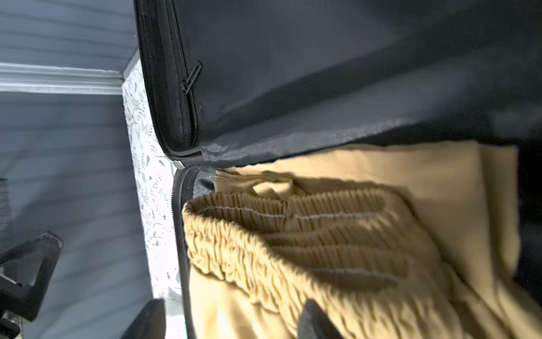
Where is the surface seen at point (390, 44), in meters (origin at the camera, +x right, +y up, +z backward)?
(0.054, 0.055, -0.135)

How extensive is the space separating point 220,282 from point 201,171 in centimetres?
12.2

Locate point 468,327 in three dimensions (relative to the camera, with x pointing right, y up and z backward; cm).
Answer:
(6.9, -5.2, -11.1)

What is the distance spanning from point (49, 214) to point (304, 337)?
735 millimetres

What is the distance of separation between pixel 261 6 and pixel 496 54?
14.1 cm

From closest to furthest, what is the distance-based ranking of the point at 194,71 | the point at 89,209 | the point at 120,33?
the point at 194,71 < the point at 120,33 < the point at 89,209

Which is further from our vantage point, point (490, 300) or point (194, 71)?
point (194, 71)

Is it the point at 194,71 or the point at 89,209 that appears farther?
the point at 89,209

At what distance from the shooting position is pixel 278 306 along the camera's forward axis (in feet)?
0.486

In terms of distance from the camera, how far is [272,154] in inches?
6.99

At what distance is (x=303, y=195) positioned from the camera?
0.549 ft

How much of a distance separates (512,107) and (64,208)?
30.83 inches

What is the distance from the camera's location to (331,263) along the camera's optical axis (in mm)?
131

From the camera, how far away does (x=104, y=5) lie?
464 millimetres

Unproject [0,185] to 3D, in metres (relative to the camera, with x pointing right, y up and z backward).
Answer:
(-0.593, -0.033, -0.527)

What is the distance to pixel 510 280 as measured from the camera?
0.117m

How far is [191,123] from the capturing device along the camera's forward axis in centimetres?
26.2

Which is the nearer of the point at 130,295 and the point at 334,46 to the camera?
the point at 334,46

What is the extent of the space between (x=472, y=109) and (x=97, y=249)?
779mm

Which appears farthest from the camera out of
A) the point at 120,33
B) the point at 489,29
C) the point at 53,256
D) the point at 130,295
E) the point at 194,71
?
the point at 130,295

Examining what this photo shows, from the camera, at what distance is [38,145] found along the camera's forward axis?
58.7 cm

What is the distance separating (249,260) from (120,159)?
0.693m

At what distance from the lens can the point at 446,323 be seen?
105mm
